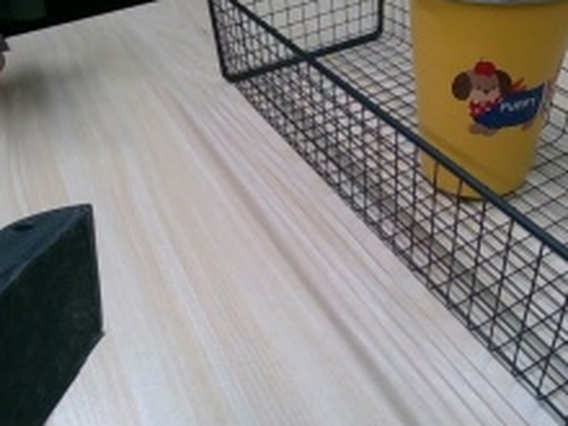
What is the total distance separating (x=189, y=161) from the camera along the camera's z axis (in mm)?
356

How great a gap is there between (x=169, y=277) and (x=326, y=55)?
254 millimetres

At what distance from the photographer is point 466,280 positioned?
258mm

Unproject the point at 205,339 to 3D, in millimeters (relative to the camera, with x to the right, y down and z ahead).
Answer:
(-34, 55, 250)

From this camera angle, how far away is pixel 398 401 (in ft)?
0.712

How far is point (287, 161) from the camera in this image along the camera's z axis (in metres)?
0.345

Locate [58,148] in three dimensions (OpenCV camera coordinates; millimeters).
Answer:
(-152, -44, 385)

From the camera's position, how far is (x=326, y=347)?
0.240 m

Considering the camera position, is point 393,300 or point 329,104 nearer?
point 393,300

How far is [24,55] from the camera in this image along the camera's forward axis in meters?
0.516

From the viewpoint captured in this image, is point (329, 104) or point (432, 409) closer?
point (432, 409)

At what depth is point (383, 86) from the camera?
403mm

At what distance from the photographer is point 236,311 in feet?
0.853

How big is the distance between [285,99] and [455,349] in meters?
0.233

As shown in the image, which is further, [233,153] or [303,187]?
[233,153]

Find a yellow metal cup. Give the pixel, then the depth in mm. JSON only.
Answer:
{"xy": [497, 63], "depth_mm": 234}

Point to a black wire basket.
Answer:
(543, 298)

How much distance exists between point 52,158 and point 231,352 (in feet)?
0.684

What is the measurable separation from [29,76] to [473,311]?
413 mm
